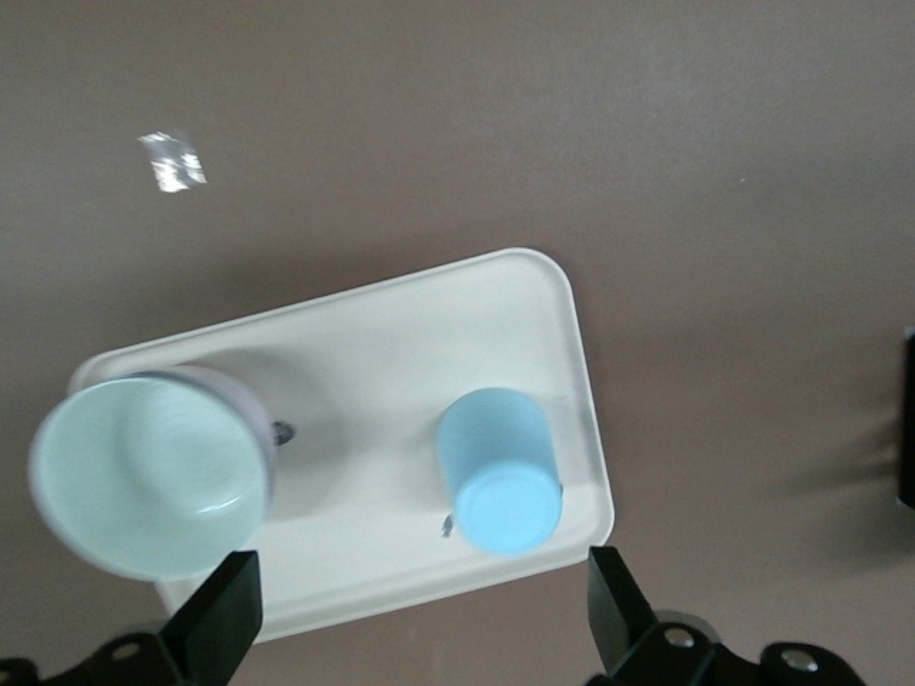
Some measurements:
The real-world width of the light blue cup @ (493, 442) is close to fifty-eight millimetres.
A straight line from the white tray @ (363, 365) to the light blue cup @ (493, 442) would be ninety-nine millimetres long.
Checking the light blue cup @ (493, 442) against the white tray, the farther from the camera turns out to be the white tray.
